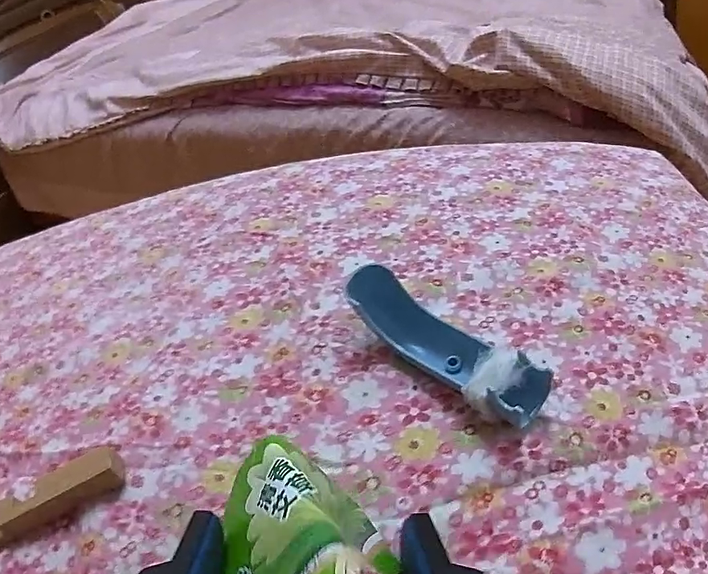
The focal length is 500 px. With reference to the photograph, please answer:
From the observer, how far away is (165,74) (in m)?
0.950

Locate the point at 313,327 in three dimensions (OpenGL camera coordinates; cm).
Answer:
(-1.5, -1.5, -18.3)

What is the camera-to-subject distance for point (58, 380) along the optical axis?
0.186 metres

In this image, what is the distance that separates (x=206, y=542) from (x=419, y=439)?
0.070 metres

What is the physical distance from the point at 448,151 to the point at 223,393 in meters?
0.198

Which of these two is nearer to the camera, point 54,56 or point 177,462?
point 177,462

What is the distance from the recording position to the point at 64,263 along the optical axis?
268 millimetres

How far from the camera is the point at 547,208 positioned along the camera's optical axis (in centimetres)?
22.8

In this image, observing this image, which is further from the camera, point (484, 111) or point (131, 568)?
point (484, 111)

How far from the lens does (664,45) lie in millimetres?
772

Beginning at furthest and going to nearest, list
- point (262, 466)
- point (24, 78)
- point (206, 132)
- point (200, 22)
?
point (200, 22) → point (24, 78) → point (206, 132) → point (262, 466)

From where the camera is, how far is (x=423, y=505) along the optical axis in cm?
12.2

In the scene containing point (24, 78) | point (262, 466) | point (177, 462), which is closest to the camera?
point (262, 466)

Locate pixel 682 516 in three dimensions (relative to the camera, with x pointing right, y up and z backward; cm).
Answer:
(9.3, -5.7, -10.5)

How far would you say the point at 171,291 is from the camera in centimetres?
21.8

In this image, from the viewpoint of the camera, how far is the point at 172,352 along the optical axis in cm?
18.4

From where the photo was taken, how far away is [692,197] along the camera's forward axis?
0.753 ft

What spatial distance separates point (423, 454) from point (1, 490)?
0.159 m

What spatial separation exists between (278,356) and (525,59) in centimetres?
54.4

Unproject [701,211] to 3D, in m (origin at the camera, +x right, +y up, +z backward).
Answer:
(0.186, 0.052, -0.220)

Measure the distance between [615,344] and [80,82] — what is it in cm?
158.1

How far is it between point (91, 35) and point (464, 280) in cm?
207.1

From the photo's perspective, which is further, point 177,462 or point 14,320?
point 14,320
